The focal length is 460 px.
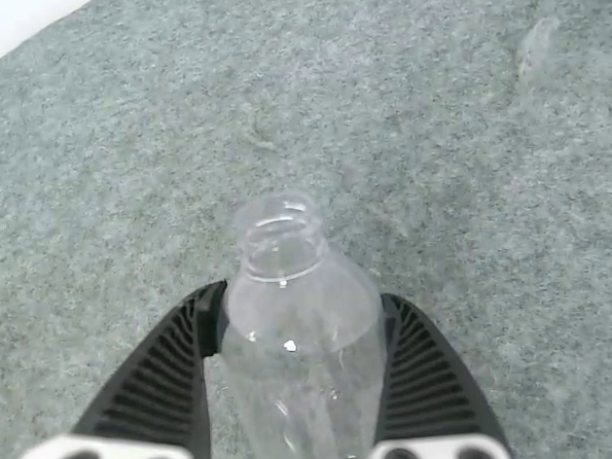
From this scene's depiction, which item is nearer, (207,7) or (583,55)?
(583,55)

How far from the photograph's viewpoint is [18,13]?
40.4 cm

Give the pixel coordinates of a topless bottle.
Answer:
[293, 360]

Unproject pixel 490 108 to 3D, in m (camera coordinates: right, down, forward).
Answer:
(0.114, -0.075, 0.285)

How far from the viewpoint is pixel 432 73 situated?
0.306m

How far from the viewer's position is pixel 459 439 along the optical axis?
7.8 cm

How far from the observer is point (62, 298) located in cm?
28.3

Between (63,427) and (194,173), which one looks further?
(194,173)

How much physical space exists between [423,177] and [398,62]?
94 mm

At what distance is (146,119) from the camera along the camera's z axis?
33.7 cm

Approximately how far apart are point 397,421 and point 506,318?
0.164 m

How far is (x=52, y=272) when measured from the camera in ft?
0.963

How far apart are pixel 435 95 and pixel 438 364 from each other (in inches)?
9.28

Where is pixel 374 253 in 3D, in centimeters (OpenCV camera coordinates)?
(3.8, 1.3, 25.5)

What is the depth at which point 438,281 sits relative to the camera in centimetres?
24.2

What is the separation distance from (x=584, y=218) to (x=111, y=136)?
30.8 centimetres

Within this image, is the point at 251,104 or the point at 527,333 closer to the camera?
the point at 527,333

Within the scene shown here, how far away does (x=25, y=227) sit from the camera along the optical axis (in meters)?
0.314
